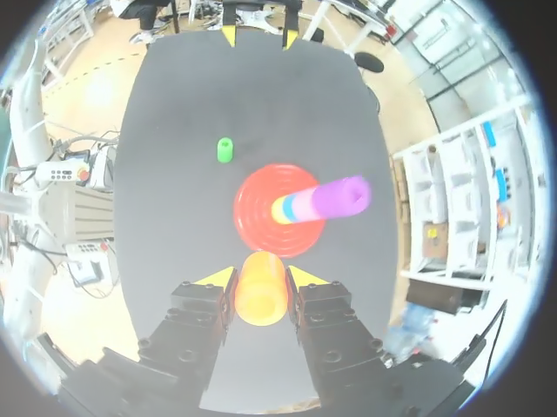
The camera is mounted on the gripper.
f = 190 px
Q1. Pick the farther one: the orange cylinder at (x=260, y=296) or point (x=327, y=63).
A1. Point (x=327, y=63)

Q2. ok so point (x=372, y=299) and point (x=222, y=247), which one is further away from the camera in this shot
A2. Point (x=372, y=299)

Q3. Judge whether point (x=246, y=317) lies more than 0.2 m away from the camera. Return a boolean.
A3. False

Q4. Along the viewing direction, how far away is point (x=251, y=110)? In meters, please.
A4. Roughly 0.347 m

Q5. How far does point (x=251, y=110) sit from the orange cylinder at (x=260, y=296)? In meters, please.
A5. Roughly 0.356 m

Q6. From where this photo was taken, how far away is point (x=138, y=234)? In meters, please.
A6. Roughly 0.279 m

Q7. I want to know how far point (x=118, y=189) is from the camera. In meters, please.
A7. Roughly 0.276 m

